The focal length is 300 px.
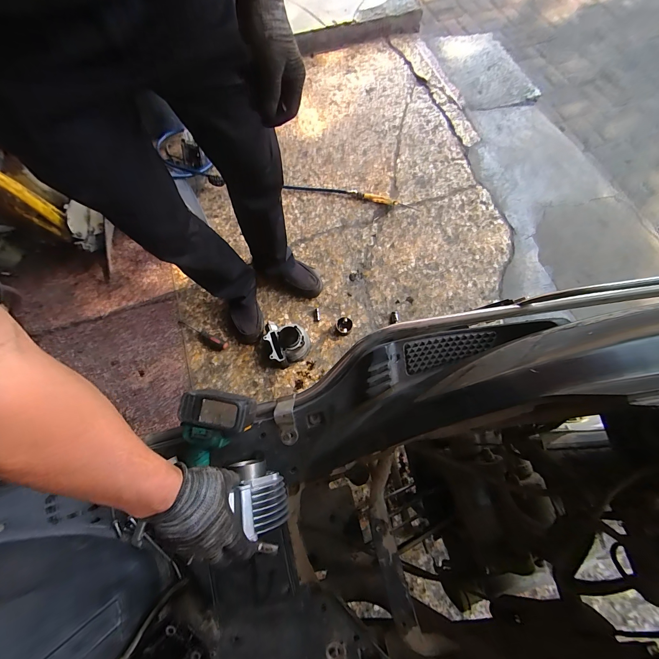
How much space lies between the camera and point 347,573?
565 millimetres

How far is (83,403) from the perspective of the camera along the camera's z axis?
26.0 cm

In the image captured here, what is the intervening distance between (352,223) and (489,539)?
3.126 feet

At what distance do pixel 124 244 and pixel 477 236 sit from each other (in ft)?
4.037

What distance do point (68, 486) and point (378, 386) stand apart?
384mm

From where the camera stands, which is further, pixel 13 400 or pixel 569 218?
pixel 569 218

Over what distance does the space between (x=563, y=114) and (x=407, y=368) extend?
1843 mm

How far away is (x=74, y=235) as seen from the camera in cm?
96.6

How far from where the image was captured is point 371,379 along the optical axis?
48.4cm

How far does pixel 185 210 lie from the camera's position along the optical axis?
1.941 feet

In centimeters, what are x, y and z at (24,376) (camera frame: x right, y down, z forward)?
(-23.5, 3.6, 22.8)

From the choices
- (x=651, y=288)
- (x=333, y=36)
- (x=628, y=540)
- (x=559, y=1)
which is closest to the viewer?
(x=628, y=540)

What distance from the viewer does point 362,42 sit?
1400mm

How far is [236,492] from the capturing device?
0.408m

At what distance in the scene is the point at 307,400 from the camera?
1.789 feet

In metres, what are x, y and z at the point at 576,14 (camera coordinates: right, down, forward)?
(1.405, -1.793, 1.686)

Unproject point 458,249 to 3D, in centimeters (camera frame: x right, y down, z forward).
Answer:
(44.8, -27.7, 102.9)

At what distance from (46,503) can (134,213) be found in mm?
499

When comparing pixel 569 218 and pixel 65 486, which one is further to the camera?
pixel 569 218

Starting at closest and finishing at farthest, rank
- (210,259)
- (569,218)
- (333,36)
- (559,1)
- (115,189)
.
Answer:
(115,189) → (210,259) → (569,218) → (333,36) → (559,1)

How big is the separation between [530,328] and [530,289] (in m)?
0.677

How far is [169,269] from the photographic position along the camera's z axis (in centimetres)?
100.0

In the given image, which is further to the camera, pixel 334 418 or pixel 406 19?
pixel 406 19
